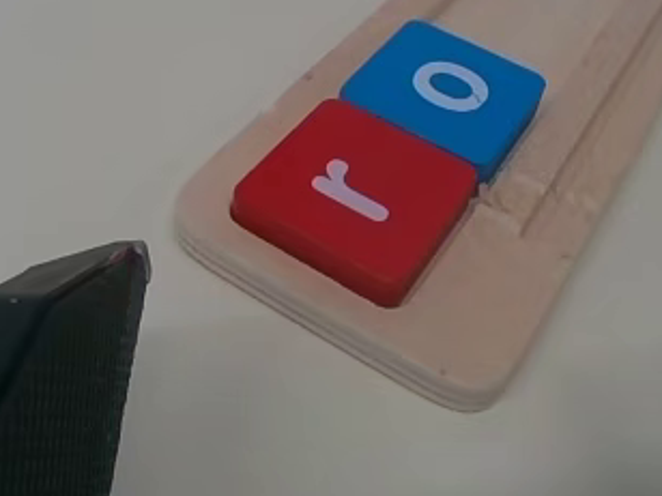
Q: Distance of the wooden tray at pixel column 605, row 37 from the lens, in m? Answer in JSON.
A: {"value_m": 0.176}
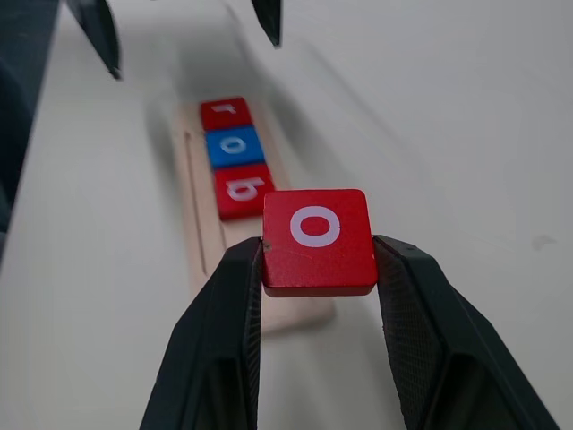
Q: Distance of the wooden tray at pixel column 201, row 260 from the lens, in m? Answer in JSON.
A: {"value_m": 0.174}
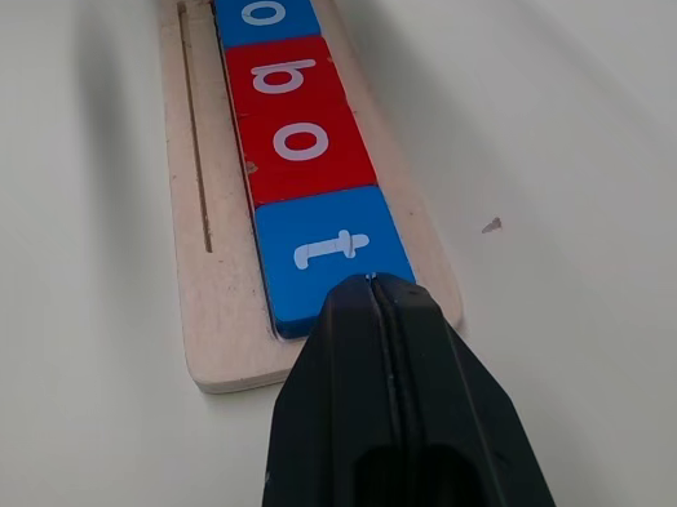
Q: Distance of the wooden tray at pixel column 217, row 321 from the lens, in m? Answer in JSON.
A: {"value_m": 0.120}
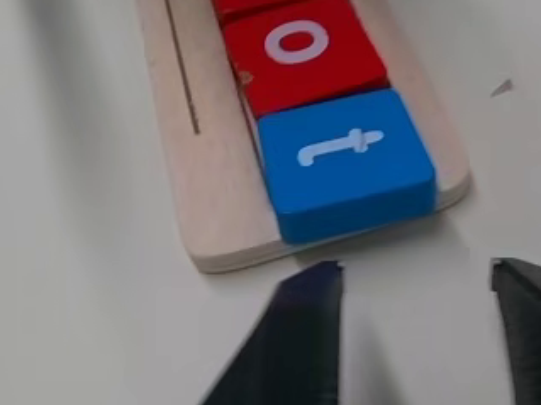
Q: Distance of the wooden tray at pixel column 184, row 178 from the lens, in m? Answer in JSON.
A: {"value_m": 0.150}
